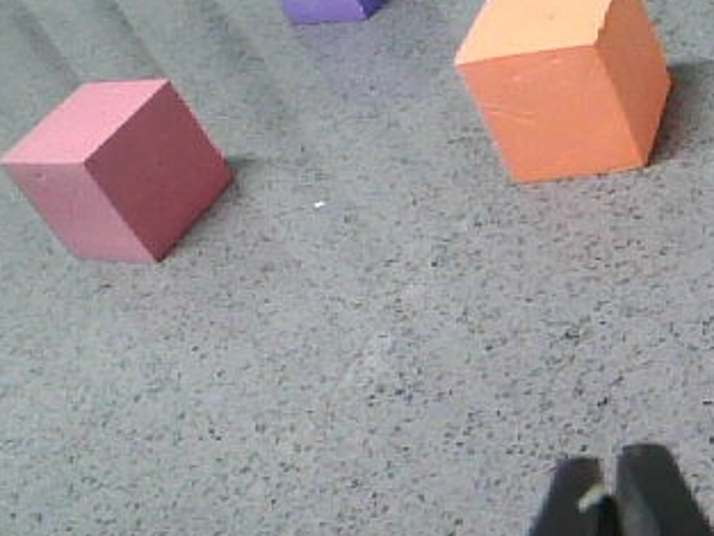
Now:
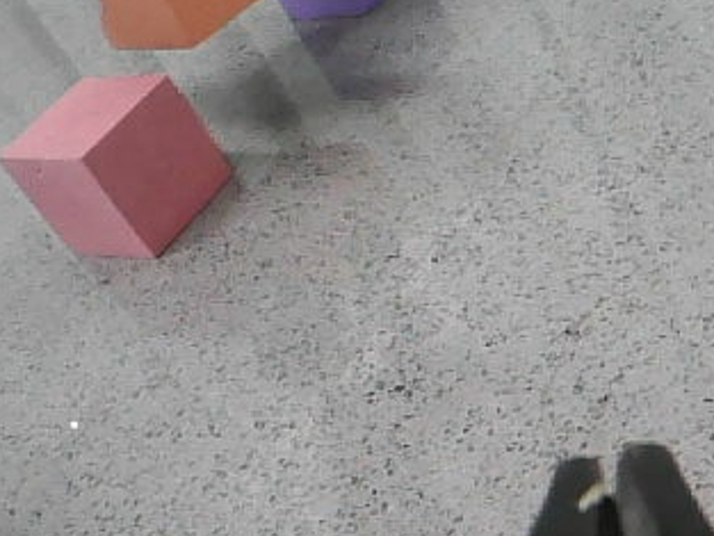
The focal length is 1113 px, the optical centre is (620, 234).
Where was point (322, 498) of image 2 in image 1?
[323, 501]
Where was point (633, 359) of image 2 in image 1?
[632, 362]
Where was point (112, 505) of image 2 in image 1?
[114, 508]
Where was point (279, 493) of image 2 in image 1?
[280, 496]
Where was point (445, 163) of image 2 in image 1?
[445, 167]
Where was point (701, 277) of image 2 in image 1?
[700, 280]
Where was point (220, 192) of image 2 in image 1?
[220, 197]
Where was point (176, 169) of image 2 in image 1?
[177, 174]
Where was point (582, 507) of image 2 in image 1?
on the gripper
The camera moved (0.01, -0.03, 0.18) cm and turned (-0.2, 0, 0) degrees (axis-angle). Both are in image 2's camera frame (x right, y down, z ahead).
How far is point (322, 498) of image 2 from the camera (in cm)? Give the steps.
Same point in image 1: (323, 501)
Lens distortion: small
With the camera's turn undone = (323, 501) rotated by (0.2, 0, 0) degrees = (323, 497)
Parallax in x = 323 - 322 = 1 px, too small to triangulate
Estimated depth ≈ 35.9 cm
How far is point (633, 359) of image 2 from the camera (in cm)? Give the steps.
Same point in image 1: (632, 362)
Lens distortion: small
With the camera's turn undone = (632, 362) rotated by (0.2, 0, 0) degrees = (632, 358)
Parallax in x = 632 - 633 = -1 px, too small to triangulate
Estimated depth ≈ 35.5 cm
